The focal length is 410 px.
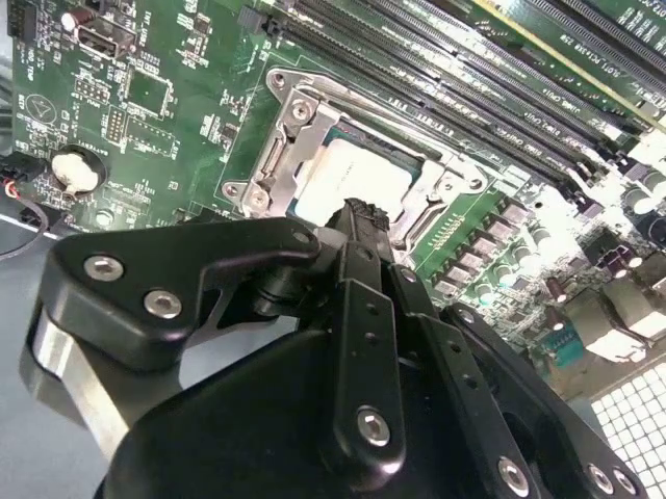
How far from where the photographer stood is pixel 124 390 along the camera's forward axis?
6.3cm

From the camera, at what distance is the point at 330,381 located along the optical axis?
71 millimetres

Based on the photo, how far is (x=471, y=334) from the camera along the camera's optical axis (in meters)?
0.111

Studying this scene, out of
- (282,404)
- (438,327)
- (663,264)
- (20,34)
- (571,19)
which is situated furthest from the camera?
(663,264)

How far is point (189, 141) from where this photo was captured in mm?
177

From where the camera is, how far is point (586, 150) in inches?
6.46

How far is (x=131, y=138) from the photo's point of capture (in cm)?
17.7

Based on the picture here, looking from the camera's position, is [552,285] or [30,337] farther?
[552,285]

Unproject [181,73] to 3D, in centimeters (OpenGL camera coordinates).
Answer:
(-5.8, 6.8, -15.9)

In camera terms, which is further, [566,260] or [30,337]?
[566,260]

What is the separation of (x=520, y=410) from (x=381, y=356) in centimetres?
4.2

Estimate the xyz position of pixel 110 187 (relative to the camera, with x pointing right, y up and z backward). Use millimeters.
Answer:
(-104, 28, -194)

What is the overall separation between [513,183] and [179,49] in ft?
0.482

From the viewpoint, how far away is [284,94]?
159 millimetres

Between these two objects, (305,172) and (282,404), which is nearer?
(282,404)

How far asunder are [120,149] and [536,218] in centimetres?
19.1

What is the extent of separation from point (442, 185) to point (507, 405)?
10.3 centimetres

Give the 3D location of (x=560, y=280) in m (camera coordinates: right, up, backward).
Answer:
(0.119, -0.017, -0.213)

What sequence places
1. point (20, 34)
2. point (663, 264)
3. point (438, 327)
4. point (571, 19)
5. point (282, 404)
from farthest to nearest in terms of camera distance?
point (663, 264), point (20, 34), point (571, 19), point (438, 327), point (282, 404)

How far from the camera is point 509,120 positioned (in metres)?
0.161

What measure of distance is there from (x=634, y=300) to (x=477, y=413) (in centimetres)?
17.0

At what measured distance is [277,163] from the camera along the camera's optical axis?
0.573 feet

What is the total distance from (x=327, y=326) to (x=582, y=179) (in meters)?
0.135
